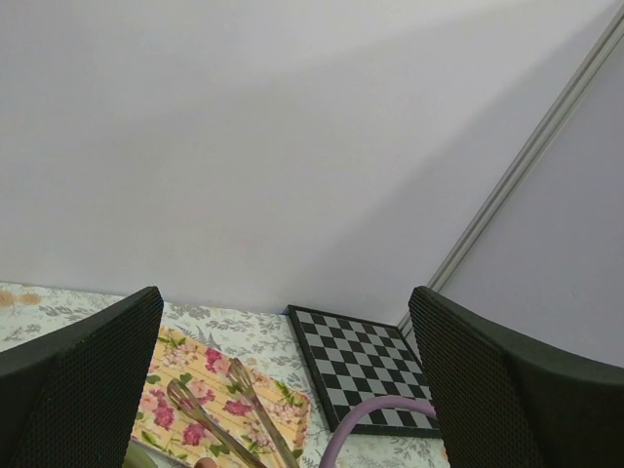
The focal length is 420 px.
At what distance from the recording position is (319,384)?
763 mm

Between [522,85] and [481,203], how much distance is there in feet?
0.885

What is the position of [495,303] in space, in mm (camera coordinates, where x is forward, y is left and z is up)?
(960, -413, -158)

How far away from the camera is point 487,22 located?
0.735 meters

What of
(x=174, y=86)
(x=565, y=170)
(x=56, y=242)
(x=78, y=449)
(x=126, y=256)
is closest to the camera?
(x=78, y=449)

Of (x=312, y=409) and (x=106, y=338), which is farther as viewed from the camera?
(x=312, y=409)

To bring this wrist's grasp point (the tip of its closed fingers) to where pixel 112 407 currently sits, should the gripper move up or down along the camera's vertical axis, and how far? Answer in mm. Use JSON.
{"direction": "down", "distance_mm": 24}

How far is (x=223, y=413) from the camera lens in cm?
62.0

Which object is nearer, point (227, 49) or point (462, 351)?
point (462, 351)

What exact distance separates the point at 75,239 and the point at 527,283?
88.3cm

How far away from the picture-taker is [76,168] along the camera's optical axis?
59.4 cm

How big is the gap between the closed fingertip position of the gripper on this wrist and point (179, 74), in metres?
0.527

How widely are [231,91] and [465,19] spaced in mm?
415

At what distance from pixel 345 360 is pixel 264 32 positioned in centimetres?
61.6

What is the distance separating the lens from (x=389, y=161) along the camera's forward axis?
82.0 centimetres

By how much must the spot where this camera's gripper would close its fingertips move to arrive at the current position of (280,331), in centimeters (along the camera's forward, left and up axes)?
(71.9, 5.8, -18.4)

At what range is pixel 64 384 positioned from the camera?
0.267ft

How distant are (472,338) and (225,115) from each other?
1.980 feet

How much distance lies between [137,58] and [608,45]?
0.879 m

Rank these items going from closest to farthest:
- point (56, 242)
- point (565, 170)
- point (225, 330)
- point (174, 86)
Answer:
1. point (174, 86)
2. point (56, 242)
3. point (225, 330)
4. point (565, 170)

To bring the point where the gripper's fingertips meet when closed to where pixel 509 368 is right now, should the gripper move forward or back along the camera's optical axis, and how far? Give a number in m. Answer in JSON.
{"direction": "back", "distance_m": 0.065}

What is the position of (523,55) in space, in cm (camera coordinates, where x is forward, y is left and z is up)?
(80.5, -39.7, 33.7)

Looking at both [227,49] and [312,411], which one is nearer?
[227,49]

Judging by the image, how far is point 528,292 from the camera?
0.903 meters

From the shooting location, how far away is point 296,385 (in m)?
0.754

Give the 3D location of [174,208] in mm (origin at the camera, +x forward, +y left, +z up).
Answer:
(692, 232, 43)

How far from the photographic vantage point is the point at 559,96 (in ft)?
2.945
